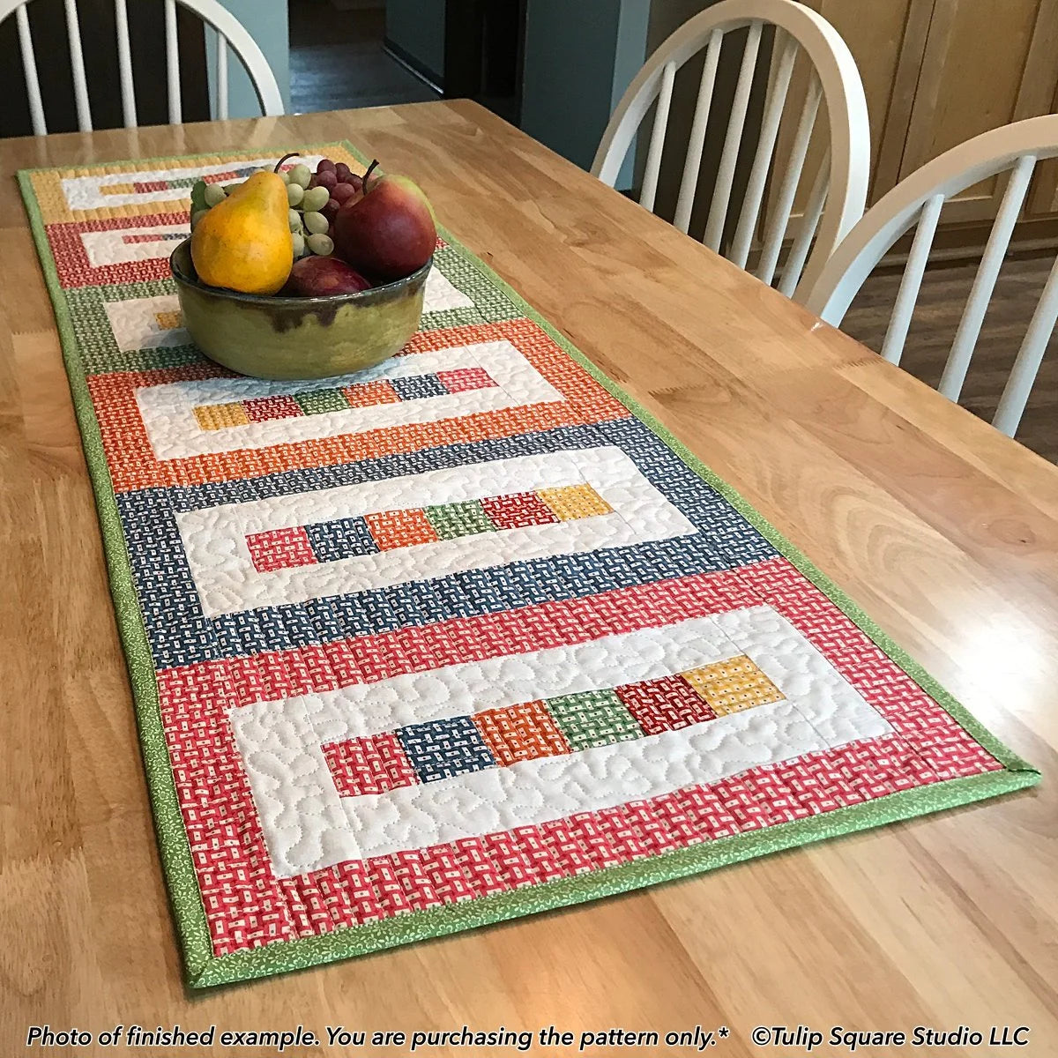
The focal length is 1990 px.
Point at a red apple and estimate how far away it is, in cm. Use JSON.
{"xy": [386, 228], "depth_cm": 148.9}
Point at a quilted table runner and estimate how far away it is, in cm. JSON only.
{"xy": [450, 619], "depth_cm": 127.5}
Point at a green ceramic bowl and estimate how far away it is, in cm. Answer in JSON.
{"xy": [298, 324], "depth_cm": 148.6}
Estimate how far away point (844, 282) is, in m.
1.77
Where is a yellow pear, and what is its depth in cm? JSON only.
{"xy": [247, 238], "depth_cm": 144.7}
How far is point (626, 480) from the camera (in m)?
1.43
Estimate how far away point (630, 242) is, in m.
1.85
